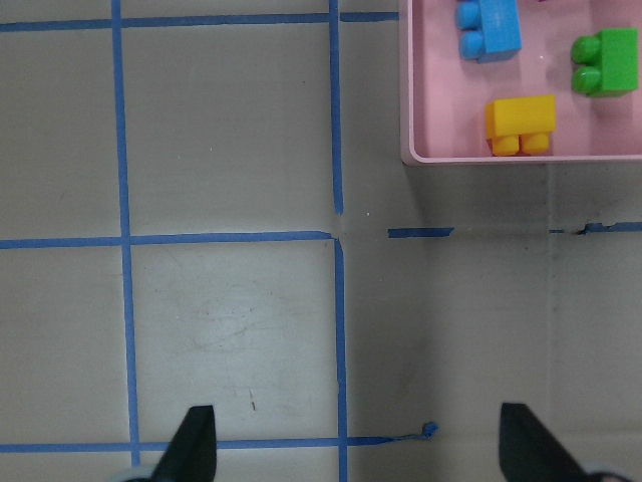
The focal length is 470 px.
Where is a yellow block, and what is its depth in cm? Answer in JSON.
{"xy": [520, 123], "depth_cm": 47.9}
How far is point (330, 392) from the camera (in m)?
0.532
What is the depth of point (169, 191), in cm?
52.1
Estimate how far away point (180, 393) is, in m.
0.532
